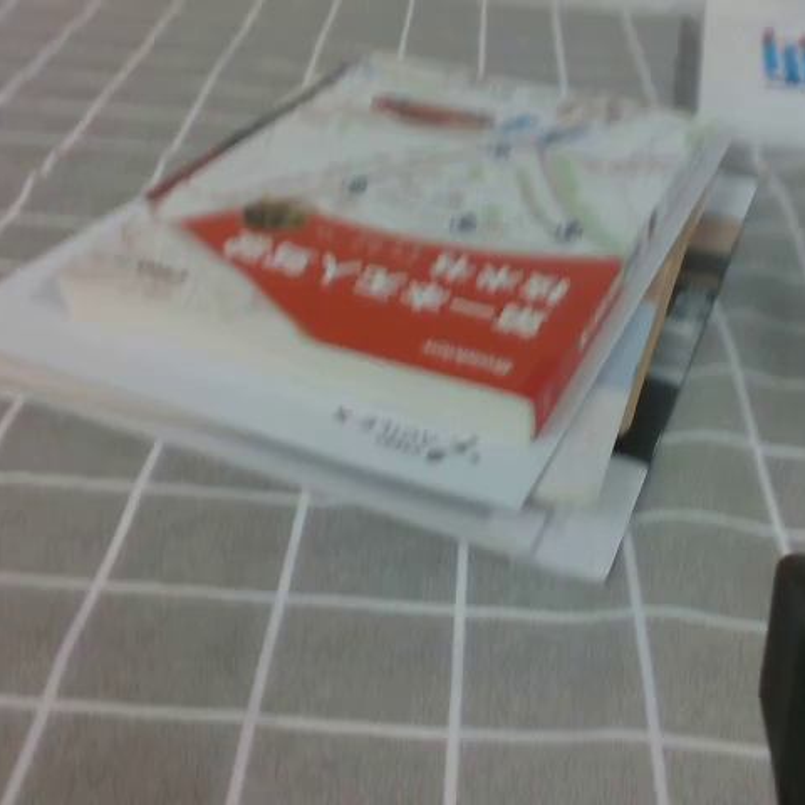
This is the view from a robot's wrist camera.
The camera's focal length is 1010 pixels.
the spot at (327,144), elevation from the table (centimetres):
3
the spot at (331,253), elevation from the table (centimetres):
3
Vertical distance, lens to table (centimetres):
21
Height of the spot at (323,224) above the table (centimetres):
3
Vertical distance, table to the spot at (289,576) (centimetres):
0
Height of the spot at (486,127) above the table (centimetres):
3
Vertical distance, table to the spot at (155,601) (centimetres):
0
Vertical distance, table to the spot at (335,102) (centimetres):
3
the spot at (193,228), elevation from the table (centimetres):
3
